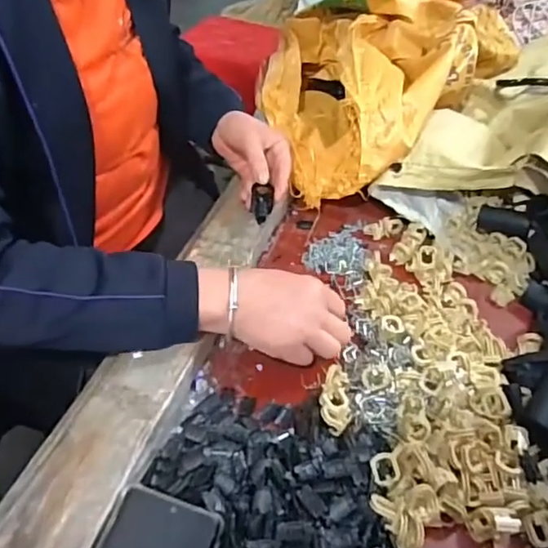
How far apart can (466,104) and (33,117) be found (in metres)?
0.600

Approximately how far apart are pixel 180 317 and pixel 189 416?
0.290ft

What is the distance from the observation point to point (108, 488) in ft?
1.414

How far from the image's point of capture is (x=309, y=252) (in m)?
0.667

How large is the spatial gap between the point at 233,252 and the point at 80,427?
0.757ft

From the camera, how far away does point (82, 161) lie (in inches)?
20.80

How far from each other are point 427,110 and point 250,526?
0.503m

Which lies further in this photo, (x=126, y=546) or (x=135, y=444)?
(x=135, y=444)

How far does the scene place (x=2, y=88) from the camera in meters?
0.442

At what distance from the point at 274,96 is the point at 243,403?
433 mm

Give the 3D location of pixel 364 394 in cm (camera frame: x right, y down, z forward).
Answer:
(8.4, 11.0, 52.3)

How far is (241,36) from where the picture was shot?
5.308 feet

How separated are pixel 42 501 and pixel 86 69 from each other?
1.194ft

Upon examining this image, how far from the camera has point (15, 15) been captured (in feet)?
1.424

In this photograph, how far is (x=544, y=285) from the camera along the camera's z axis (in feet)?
2.023

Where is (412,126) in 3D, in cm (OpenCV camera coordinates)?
(16.8, -18.0, 65.9)

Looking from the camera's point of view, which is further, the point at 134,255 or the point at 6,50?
the point at 134,255

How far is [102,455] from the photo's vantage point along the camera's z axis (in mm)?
448

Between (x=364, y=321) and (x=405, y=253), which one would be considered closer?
(x=364, y=321)

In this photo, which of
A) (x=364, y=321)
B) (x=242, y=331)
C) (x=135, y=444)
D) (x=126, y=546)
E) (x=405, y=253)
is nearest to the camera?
(x=126, y=546)

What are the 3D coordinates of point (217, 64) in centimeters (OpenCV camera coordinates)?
(-17.1, -63.9, 165.3)

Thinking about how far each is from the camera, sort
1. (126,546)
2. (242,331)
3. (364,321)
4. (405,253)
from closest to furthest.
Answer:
(126,546), (242,331), (364,321), (405,253)

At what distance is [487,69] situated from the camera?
808mm
